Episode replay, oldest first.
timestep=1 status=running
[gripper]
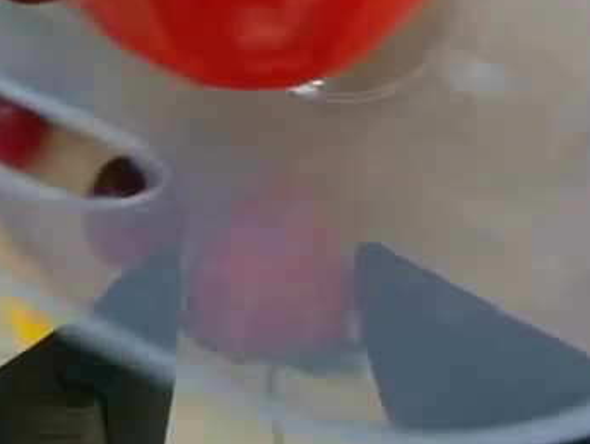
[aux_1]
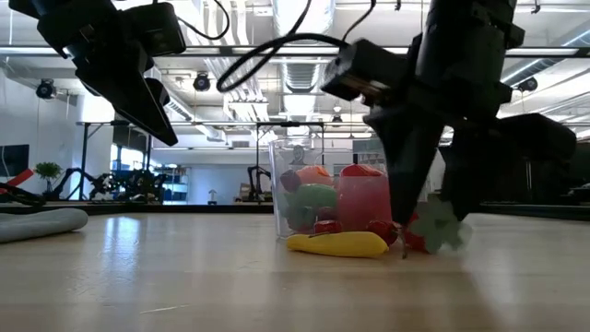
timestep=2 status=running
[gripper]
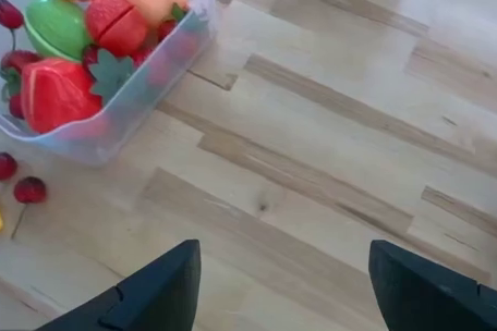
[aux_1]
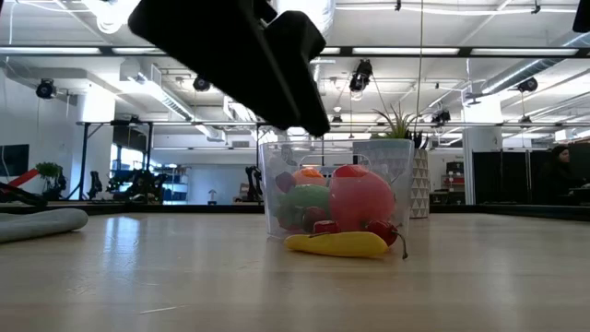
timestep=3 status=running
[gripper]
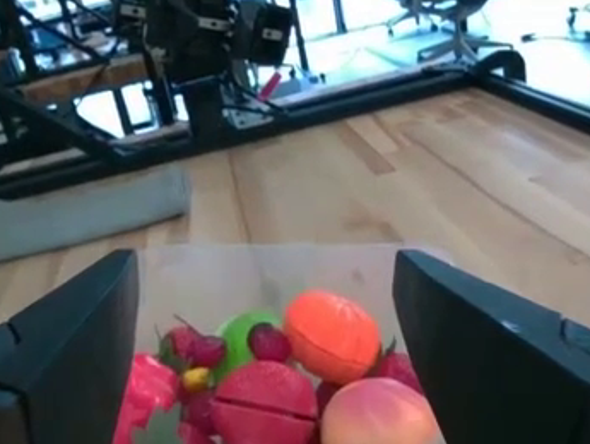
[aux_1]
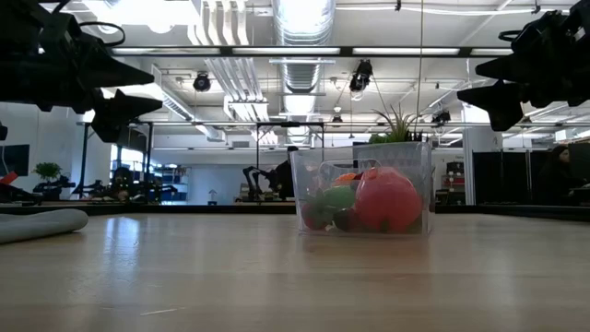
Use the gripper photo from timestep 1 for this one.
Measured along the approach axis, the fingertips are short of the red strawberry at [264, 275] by 1.4 cm.
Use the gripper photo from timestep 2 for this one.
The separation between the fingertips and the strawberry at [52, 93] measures 23.2 cm.
